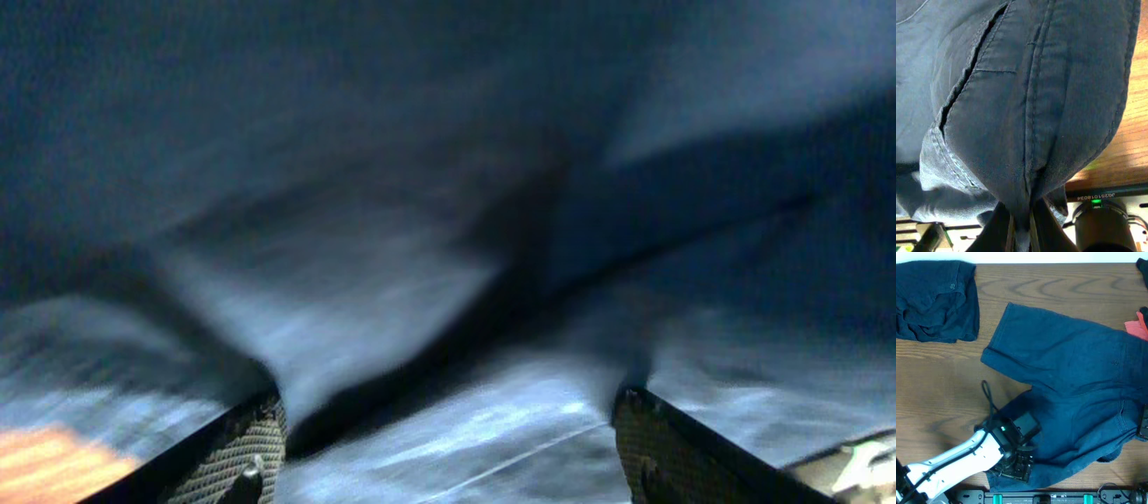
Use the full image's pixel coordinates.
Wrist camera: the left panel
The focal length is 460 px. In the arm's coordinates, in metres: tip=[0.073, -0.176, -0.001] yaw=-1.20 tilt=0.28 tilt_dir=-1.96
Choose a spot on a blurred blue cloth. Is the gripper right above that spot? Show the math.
Blurred blue cloth: pixel (418, 210)
Spot straight below the gripper: (445, 406)
Gap right in the image ~ -0.003 m
Gap up in the image ~ 0.046 m
Image right, in the arm's axes = (cos(yaw), sin(yaw)) = (cos(-1.20), sin(-1.20)) = (0.362, -0.932)
Image up, in the arm's axes = (-sin(yaw), cos(yaw)) = (0.932, 0.362)
Move = gap right * image right + gap up * image up = -0.003 * (0.362, -0.932) + 0.046 * (0.932, 0.362) = (0.042, 0.019) m
Goal = tip + move = (0.073, -0.176) + (0.042, 0.019) = (0.115, -0.157) m
Length of the move = sqrt(0.042**2 + 0.019**2) = 0.046 m
Lined up (within 0.02 m)? 0.046 >= 0.02, so no
